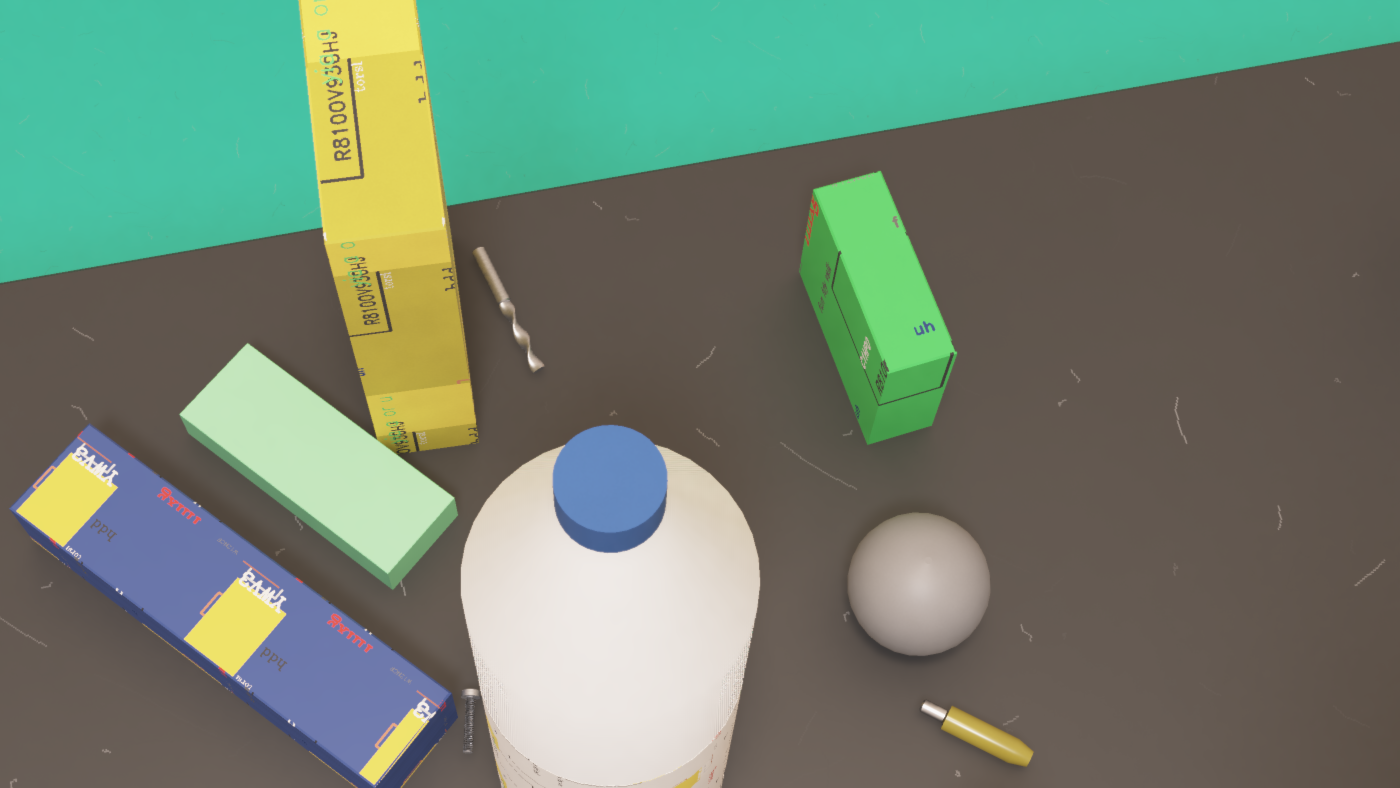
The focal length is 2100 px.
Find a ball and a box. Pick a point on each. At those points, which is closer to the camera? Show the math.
Ball: at (918, 584), depth ≈ 80.6 cm
Box: at (388, 219), depth ≈ 70.9 cm
Comparison: 70.9 < 80.6
Closer: box
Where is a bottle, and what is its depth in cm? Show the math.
Position in the image: (610, 616)
Edges: (463, 606), (756, 606)
Size in pixels = 756 − 463 = 293 px
Physical size ≈ 8.5 cm
Distance from the camera = focal length × physical size / size in pixels = 2100 × 8.5 / 293 = 60.9 cm
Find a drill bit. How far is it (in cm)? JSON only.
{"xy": [506, 306], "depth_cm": 90.4}
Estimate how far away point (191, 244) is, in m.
1.669
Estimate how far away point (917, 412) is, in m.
0.872
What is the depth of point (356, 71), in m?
0.732
